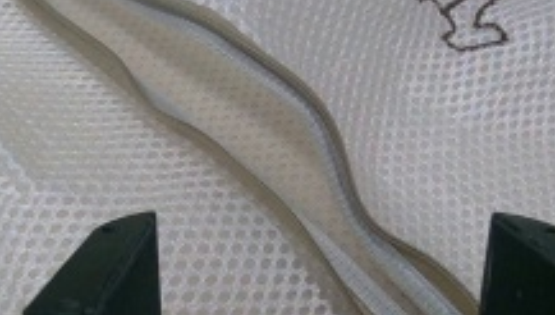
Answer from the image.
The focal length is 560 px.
excess range of pixel x=367, y=70 relative to pixel x=433, y=216: 23 mm
the zipper at x=295, y=180 depth estimate: 151 mm
depth offset pixel x=512, y=165 relative to pixel x=530, y=275: 80 mm
estimated depth of pixel x=6, y=201: 141 mm
Euclidean the zipper at x=295, y=180–pixel x=6, y=201: 75 mm
estimated depth of pixel x=308, y=272: 138 mm
